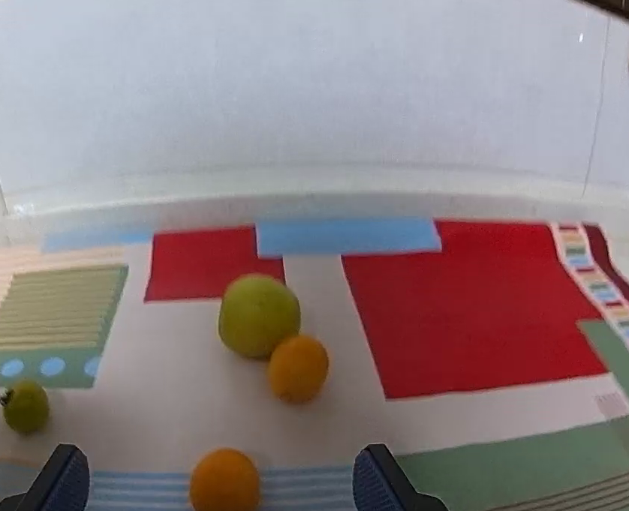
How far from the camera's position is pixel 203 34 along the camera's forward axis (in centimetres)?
33.1

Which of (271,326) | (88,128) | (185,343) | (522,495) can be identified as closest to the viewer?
(522,495)

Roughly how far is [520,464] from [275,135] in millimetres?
306

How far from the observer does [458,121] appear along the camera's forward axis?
40.0 cm

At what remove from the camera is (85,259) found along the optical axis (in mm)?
358

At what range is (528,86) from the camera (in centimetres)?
38.9

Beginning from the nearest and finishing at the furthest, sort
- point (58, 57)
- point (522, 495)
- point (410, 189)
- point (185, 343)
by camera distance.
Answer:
point (522, 495) < point (185, 343) < point (58, 57) < point (410, 189)

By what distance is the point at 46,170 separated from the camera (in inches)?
14.21

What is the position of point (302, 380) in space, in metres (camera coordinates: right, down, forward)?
(-0.005, 0.066, 0.238)

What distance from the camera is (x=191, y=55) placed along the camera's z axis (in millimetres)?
338

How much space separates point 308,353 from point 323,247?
0.15 metres

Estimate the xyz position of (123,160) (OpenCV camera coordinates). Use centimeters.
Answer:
(-16.1, -8.7, 37.2)

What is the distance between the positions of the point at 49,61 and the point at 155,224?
0.17 metres

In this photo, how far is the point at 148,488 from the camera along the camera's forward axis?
0.626ft

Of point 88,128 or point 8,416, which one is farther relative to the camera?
point 88,128

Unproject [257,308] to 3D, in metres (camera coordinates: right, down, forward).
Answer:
(-0.032, 0.030, 0.256)

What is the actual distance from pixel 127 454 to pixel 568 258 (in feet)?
1.34

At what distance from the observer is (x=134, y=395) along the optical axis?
243 millimetres

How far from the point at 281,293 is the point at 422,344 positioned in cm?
10.3

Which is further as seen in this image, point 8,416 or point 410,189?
point 410,189

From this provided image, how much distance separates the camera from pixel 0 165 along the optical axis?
347 mm

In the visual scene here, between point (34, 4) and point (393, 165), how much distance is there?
1.108 feet
